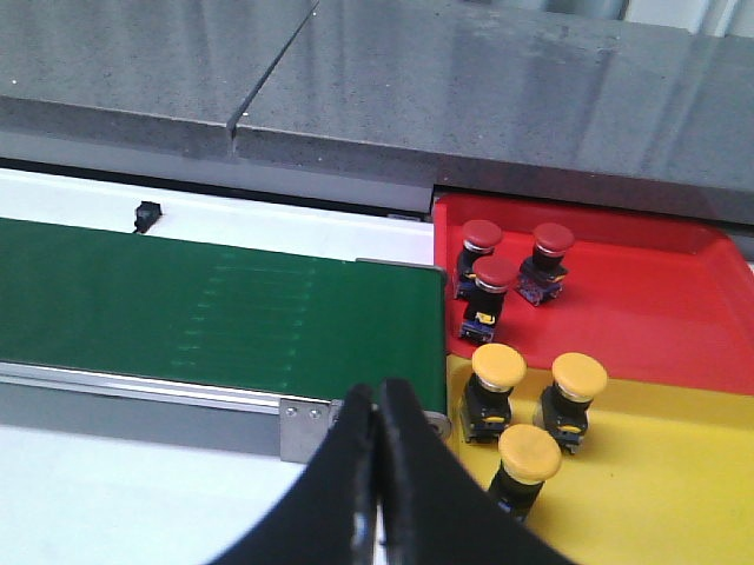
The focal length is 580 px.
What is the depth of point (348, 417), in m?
0.097
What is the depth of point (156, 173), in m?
0.683
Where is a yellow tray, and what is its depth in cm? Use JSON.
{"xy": [655, 489], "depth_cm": 42.6}
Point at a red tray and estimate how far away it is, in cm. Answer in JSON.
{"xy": [655, 303], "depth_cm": 58.8}
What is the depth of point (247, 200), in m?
0.676
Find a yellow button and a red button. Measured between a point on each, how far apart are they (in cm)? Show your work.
Yellow button: pixel (530, 452), depth: about 35.5 cm
Red button: pixel (480, 232), depth: about 53.1 cm
Difference in the image plane: about 14.5 cm
Depth difference = 53.1 - 35.5 = 17.6 cm
Distance = sqrt(difference in the image plane^2 + depth difference^2) = sqrt(14.5^2 + 17.6^2) = 22.8 cm
